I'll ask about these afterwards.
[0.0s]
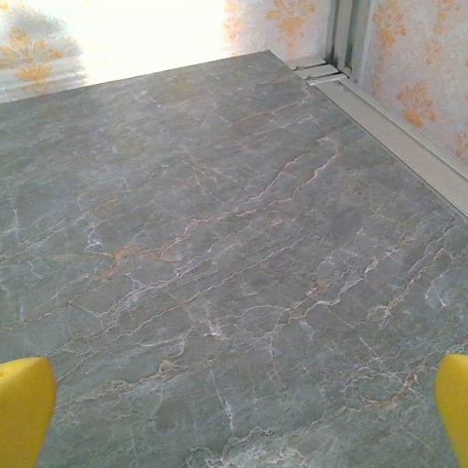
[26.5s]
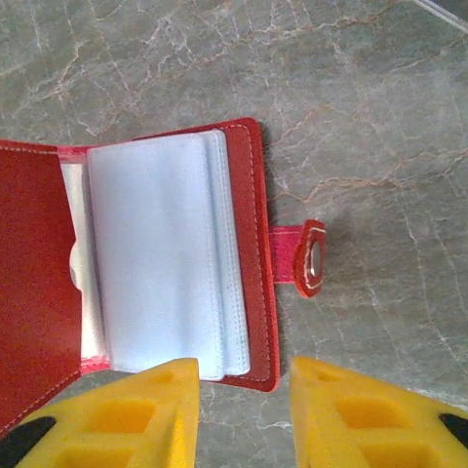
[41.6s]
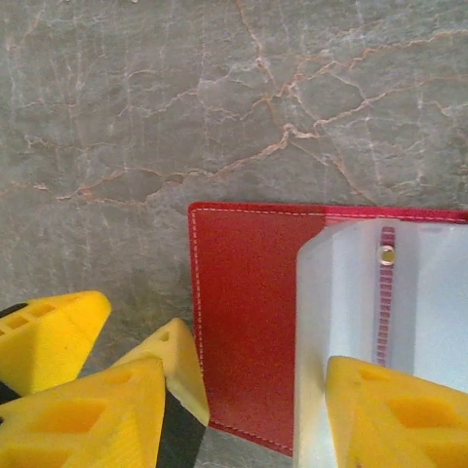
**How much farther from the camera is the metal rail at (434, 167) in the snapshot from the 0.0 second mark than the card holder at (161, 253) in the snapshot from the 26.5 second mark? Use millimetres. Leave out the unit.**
155

